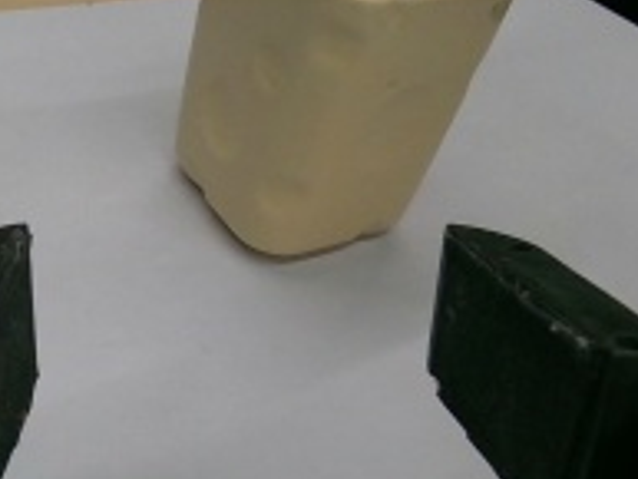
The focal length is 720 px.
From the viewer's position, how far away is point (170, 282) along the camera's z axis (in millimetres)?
259

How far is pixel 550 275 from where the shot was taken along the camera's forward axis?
9.6 centimetres

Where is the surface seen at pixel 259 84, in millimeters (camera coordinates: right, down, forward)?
(-20, -51, 242)

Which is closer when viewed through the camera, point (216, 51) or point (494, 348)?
point (494, 348)

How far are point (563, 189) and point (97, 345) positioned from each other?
253 mm

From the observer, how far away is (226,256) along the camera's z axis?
27.8 cm

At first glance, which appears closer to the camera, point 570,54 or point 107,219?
point 107,219

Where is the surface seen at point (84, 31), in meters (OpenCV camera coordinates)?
(-0.127, -0.113, 0.378)

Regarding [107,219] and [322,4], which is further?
[107,219]

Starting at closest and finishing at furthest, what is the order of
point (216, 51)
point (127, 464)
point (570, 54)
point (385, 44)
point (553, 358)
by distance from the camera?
point (553, 358), point (127, 464), point (385, 44), point (216, 51), point (570, 54)

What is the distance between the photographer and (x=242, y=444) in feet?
0.71

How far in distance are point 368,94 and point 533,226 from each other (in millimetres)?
147

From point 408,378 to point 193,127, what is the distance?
0.12m

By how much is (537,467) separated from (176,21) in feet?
1.23

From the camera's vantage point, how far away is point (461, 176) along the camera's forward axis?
1.204 ft

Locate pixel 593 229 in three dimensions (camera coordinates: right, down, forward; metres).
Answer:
(0.125, -0.004, 0.363)

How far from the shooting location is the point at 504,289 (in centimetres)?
9.5

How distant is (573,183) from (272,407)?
0.742 feet

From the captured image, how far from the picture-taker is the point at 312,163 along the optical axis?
24.7 centimetres

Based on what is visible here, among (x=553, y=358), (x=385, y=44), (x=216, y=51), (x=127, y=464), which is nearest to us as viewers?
(x=553, y=358)

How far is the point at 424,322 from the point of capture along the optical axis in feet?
0.93

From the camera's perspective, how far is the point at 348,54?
22.1cm

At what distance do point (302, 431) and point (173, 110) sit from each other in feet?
0.59
